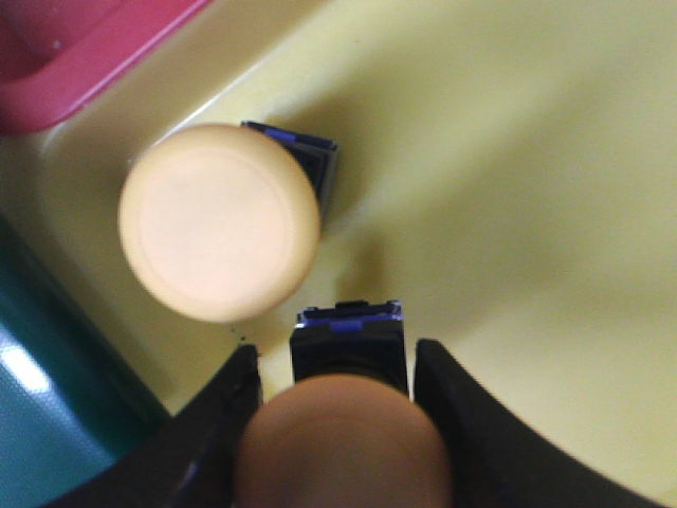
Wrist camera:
> Could you estimate how far the point at column 533, row 334 is from the camera?
A) 35.3 cm B) 25.0 cm C) 12.5 cm D) 17.7 cm
D
> Say the depth of the point at column 507, row 417.
A) 8.3 cm B) 13.7 cm
A
> Distance from camera: which is greater, the point at column 242, row 399 or the point at column 626, row 298?
A) the point at column 242, row 399 B) the point at column 626, row 298
B
